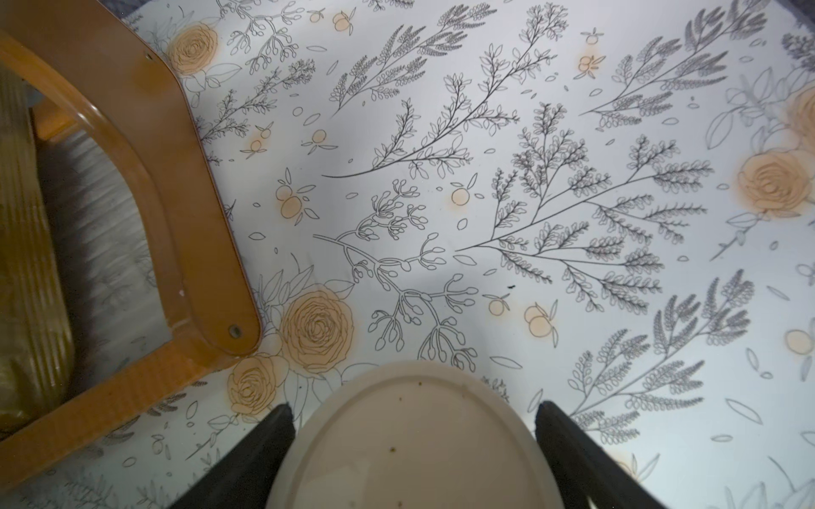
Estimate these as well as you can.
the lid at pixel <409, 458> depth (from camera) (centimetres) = 7.3
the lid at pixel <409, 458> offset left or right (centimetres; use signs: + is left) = 0.1
